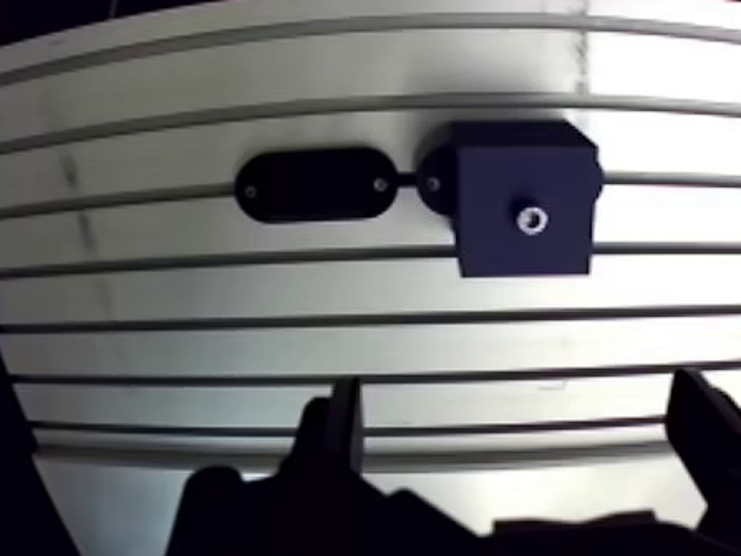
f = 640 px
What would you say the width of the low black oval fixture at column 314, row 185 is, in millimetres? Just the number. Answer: 46
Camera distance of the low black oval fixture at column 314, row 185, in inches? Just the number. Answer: 15.1
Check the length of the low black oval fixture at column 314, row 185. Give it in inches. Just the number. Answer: 4.2
